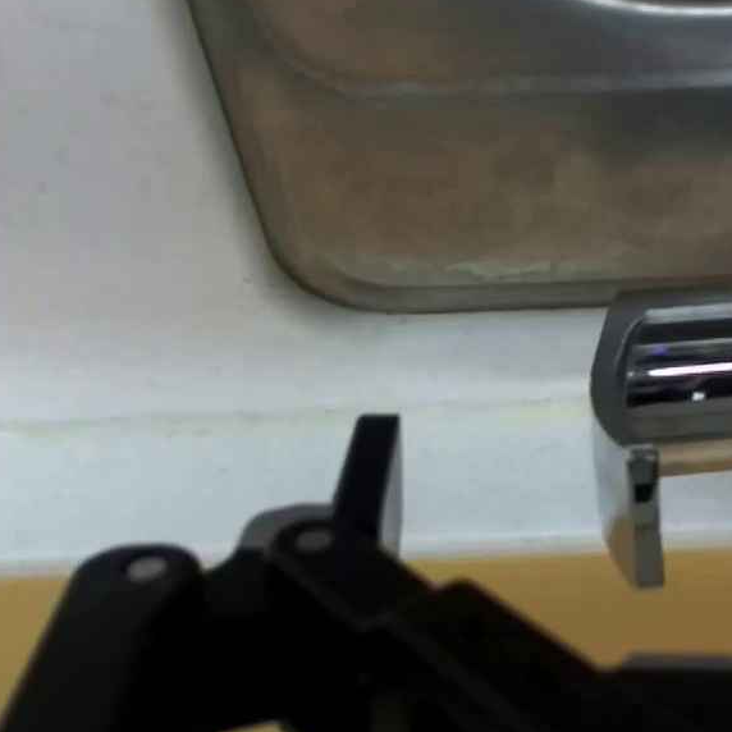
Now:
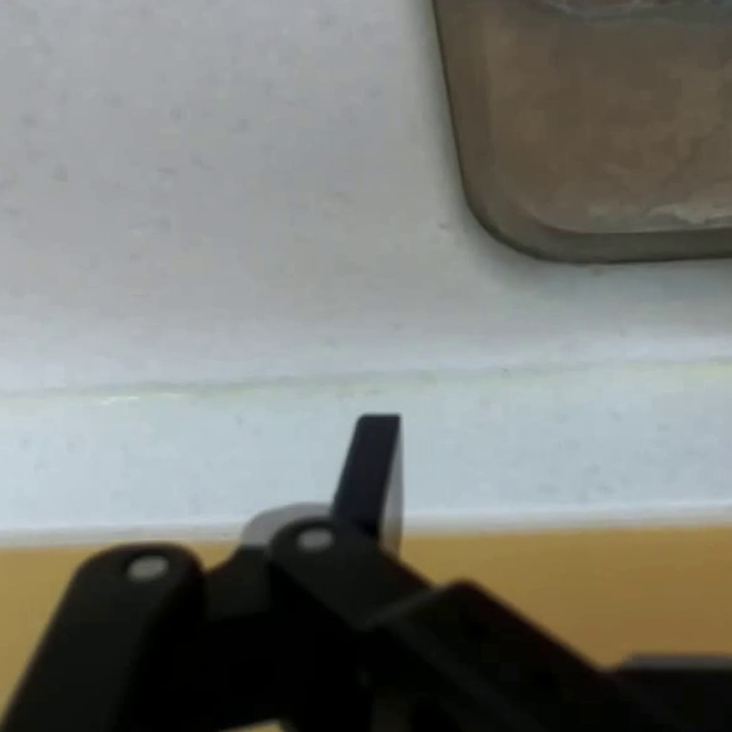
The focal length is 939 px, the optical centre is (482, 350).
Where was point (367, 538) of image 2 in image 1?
on the gripper
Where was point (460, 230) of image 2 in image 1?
[264, 284]
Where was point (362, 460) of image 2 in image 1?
on the gripper
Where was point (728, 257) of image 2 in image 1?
[524, 309]
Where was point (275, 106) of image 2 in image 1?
[72, 171]
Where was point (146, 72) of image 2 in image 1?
out of view
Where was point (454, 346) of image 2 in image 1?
[276, 388]
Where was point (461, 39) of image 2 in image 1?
[245, 114]
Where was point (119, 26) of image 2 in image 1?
out of view
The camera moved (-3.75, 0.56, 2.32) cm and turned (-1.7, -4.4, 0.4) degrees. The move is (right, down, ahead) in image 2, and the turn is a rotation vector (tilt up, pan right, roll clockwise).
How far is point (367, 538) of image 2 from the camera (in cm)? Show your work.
Match in image 1: it moves with the camera, so can't triangulate
Estimated depth: about 11.9 cm
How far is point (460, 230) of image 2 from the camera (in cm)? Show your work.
Match in image 1: (264, 284)
Lens distortion: small
With the camera's turn undone = (264, 284) rotated by (1.7, 4.4, -0.4) degrees = (338, 258)
Shift in x = 338 - 460 = -122 px
Pixels from centre = 338 - 482 = -144 px
Depth = (focal length * move right - pixels from centre * move ahead) / shift = (939 * (-3.75) - (-144) * 2.32) / (-122) = (-3521.25 - (-334.08)) / (-122) = -3187.17 / (-122) = 26.1 cm
